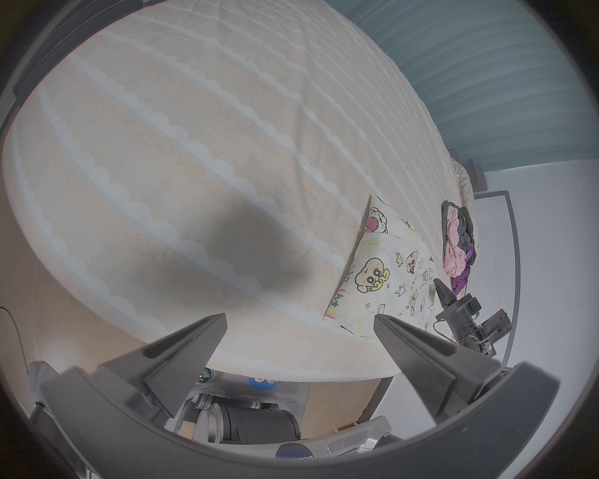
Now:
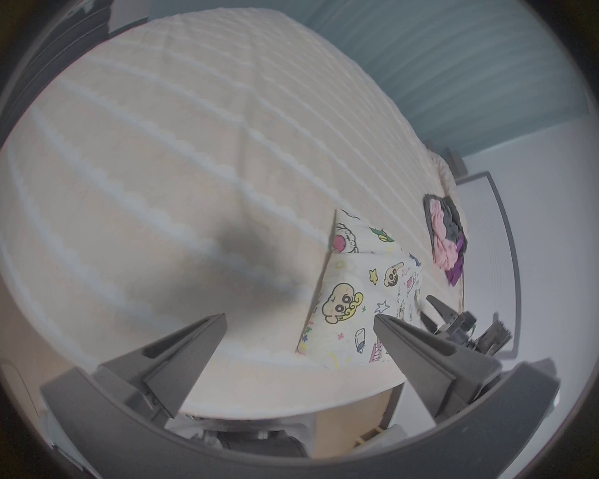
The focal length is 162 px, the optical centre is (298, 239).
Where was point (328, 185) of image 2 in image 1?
[366, 172]
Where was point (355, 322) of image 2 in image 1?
[380, 295]
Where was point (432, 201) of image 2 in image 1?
[450, 208]
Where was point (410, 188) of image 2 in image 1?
[431, 191]
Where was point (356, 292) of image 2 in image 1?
[385, 268]
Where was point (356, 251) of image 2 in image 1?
[386, 232]
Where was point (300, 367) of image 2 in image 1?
[325, 332]
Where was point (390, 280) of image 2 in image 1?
[409, 268]
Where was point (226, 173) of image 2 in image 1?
[285, 143]
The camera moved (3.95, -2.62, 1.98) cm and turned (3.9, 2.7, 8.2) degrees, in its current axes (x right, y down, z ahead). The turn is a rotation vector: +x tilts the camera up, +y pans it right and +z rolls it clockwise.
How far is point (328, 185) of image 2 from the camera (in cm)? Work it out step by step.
In image 1: (366, 172)
Lens distortion: too large to triangulate
Estimated depth ~ 24.3 cm
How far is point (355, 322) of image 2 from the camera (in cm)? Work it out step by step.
In image 1: (380, 295)
Lens distortion: too large to triangulate
Estimated depth ~ 16.0 cm
